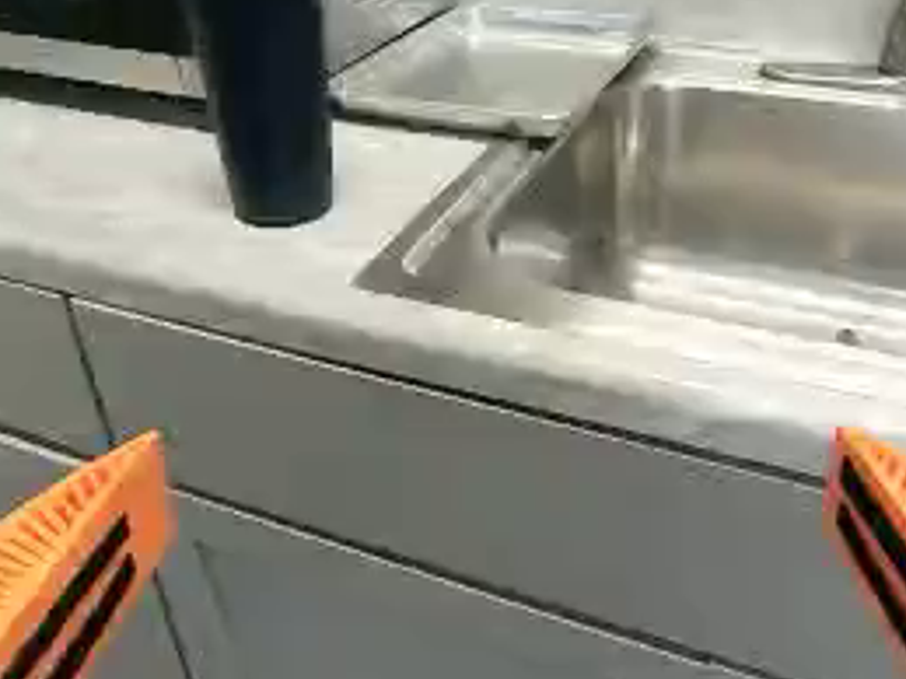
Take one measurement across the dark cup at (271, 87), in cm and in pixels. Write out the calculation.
True size ≈ 7.6 cm
Opposite edges: (206, 93), (328, 83)
Size in the image = √((328 − 206)² + (93 − 83)²) = 122 px
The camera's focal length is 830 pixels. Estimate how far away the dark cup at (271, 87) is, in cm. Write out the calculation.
Distance from the camera = focal length × true size ÷ size in the image = 830 × 7.6 ÷ 122 = 51.7 cm
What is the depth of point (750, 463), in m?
0.43
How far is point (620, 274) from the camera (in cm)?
85.1
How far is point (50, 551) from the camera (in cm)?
13.8
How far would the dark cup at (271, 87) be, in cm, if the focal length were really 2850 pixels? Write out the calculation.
Distance from the camera = focal length × true size ÷ size in the image = 2850 × 7.6 ÷ 122 = 177.5 cm
